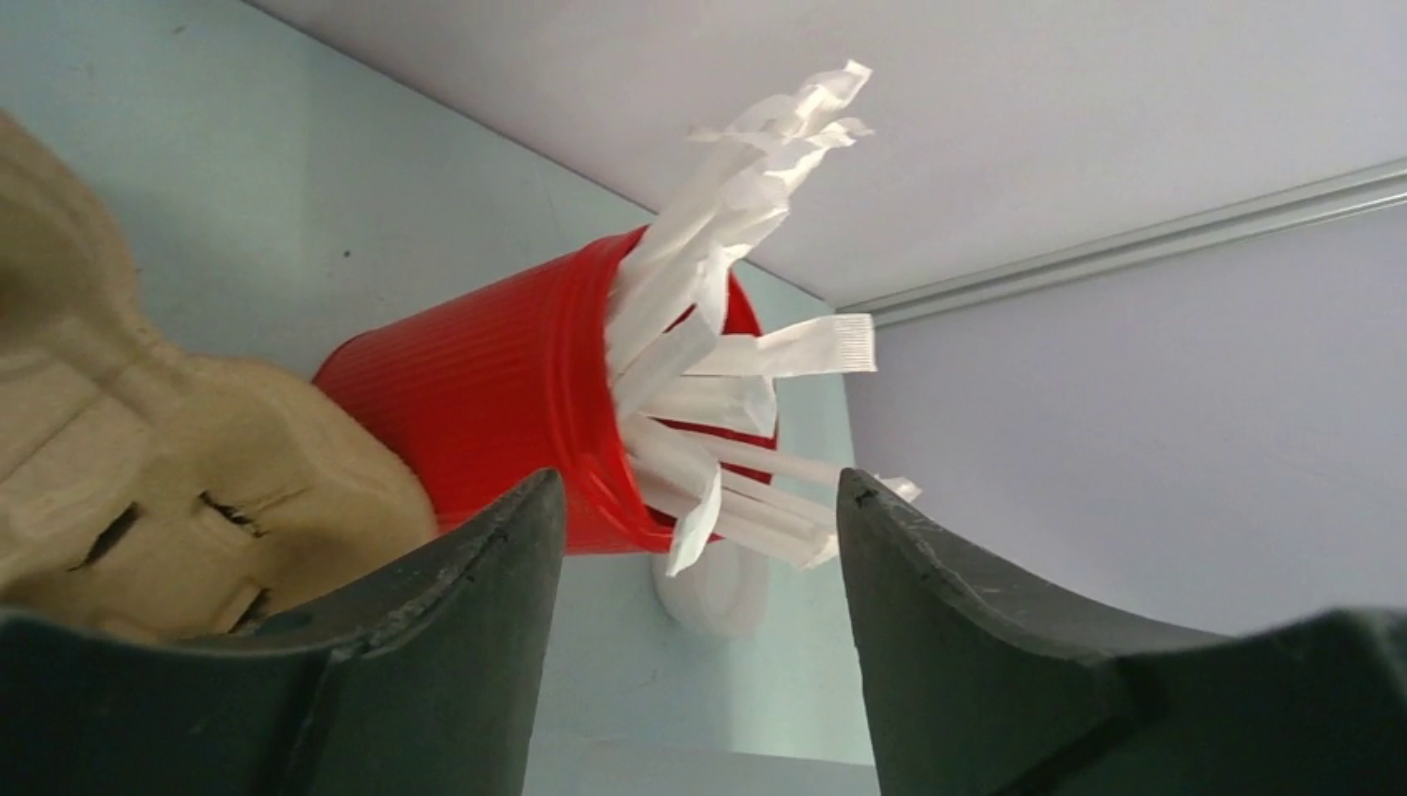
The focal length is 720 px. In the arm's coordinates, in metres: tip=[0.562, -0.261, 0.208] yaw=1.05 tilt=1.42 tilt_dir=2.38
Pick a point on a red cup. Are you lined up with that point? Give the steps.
Red cup: at (483, 390)
Going straight down, the gripper lands at: (297, 562)
Gap right in the image ≈ 0.009 m
Gap up in the image ≈ 0.046 m
Image right, in the arm's axes = (cos(yaw), sin(yaw)) = (cos(1.05), sin(1.05)) = (0.498, 0.867)
Image up, in the arm's axes = (-sin(yaw), cos(yaw)) = (-0.867, 0.498)
Move = gap right × image right + gap up × image up = 0.009 × (0.498, 0.867) + 0.046 × (-0.867, 0.498) = (-0.035, 0.031) m
Goal = tip + move = (0.562, -0.261) + (-0.035, 0.031) = (0.527, -0.230) m
Length of the move = √((-0.035)² + 0.031²) = 0.047 m
Lined up (within 0.02 m)? 0.047 ≥ 0.02, so no
